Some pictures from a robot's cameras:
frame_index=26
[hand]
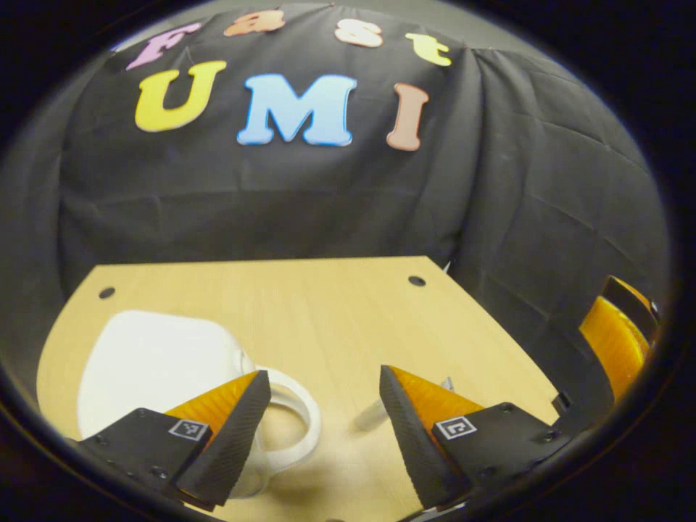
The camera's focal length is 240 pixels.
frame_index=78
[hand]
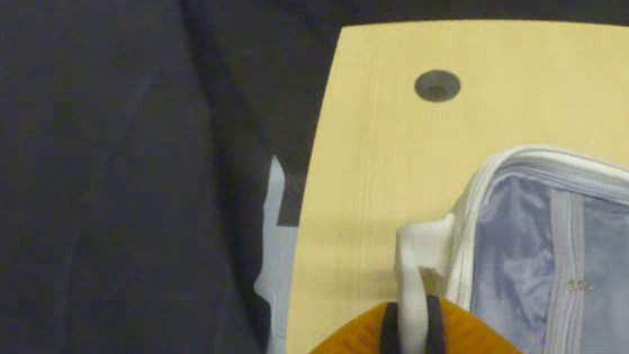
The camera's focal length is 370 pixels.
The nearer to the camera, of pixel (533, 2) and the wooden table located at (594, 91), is the wooden table located at (594, 91).
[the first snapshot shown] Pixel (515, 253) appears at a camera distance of 71.3 cm.
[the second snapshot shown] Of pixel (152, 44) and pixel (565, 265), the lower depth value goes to pixel (565, 265).
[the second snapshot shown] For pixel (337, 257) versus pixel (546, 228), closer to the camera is pixel (546, 228).
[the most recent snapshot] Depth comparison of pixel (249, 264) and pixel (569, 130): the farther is pixel (249, 264).
